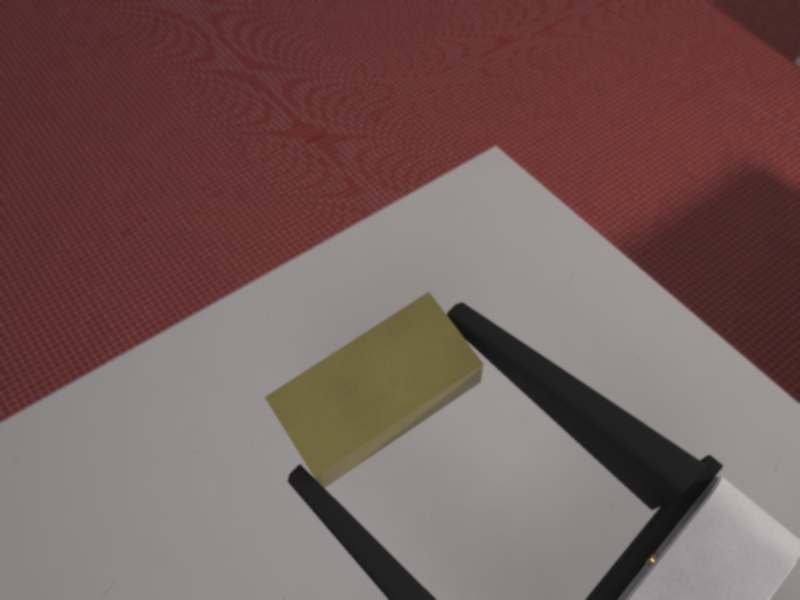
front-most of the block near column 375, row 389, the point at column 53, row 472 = the block near column 375, row 389
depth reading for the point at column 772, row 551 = 23.8 cm
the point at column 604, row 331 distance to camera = 47.6 cm
